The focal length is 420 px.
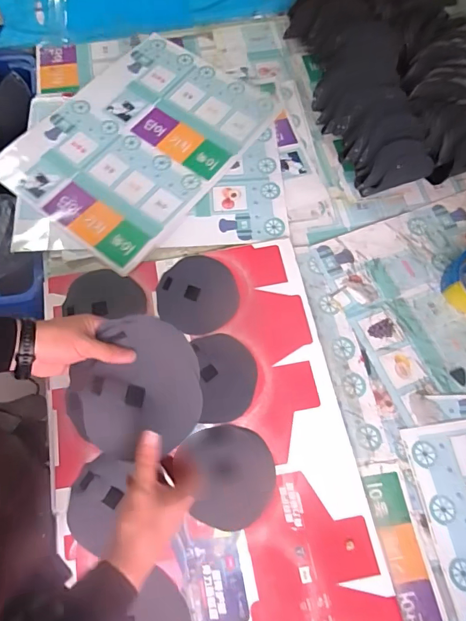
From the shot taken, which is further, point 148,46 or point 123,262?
point 148,46

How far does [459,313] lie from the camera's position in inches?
32.31

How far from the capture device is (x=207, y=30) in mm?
1053

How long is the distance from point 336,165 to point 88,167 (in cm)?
53.0

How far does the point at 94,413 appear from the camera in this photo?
0.503 metres

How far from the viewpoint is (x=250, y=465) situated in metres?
0.684

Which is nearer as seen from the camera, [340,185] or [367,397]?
[367,397]

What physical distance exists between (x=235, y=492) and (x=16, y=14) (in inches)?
49.54

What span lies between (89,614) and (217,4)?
1334 mm

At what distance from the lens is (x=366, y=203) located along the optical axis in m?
0.897

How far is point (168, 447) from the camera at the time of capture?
534mm

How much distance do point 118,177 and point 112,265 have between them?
21.0cm

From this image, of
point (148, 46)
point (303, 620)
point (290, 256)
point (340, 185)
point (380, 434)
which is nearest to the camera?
point (303, 620)

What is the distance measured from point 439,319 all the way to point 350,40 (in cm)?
63.8

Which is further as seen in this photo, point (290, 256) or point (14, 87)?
point (14, 87)

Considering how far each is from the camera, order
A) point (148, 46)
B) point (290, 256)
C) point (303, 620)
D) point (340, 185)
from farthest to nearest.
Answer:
point (148, 46) > point (340, 185) > point (290, 256) > point (303, 620)

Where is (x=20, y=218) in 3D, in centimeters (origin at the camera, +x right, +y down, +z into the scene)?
(-42.9, -18.6, 81.4)

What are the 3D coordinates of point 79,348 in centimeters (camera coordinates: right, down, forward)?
(-18.8, 4.5, 50.2)

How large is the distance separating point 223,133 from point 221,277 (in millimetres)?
352

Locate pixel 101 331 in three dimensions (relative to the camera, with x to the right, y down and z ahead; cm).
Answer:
(-16.8, 2.7, 52.8)

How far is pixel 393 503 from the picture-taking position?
0.691 metres

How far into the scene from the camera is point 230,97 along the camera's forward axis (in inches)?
38.05

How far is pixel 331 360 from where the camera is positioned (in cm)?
75.1
